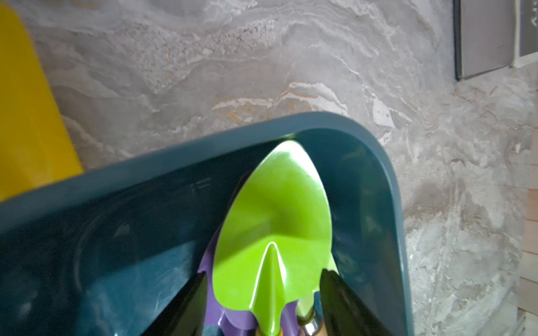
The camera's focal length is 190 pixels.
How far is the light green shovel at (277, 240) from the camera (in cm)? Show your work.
Physical span ≈ 8.8 cm
Opposite edges: (230, 308), (320, 179)
Span in pixels = √((320 − 230)² + (308 − 179)²) = 157 px
Distance = focal length × physical span / span in pixels = 190 × 8.8 / 157 = 10.6 cm
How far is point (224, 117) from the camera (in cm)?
11.8
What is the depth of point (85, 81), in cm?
8.9
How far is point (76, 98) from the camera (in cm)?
8.9
